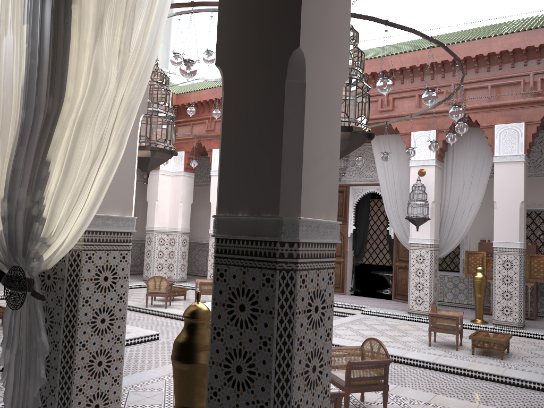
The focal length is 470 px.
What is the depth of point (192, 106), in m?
4.248
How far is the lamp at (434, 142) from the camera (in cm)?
359.1
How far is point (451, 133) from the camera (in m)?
3.235
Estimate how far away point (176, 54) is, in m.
2.982
